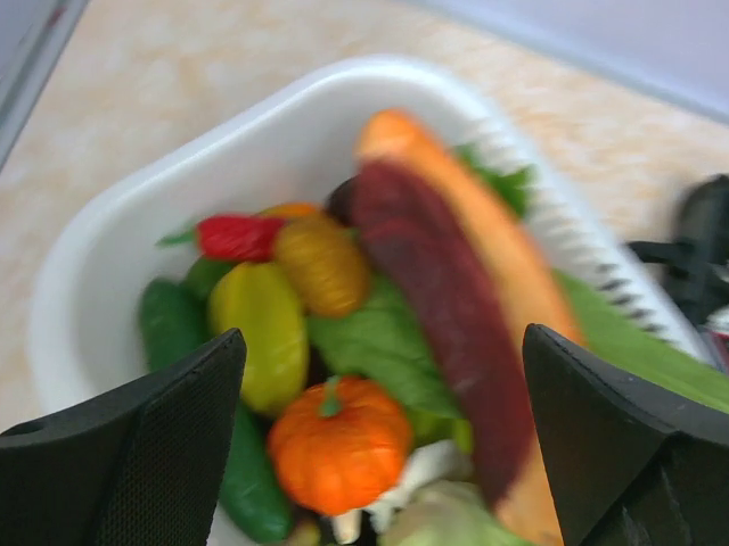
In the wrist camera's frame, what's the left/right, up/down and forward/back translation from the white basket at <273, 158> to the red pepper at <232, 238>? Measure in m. 0.022 metres to the left, 0.051 metres down and 0.013 metres back
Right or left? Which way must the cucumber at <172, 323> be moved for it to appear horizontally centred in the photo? right
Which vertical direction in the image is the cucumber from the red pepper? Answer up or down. down
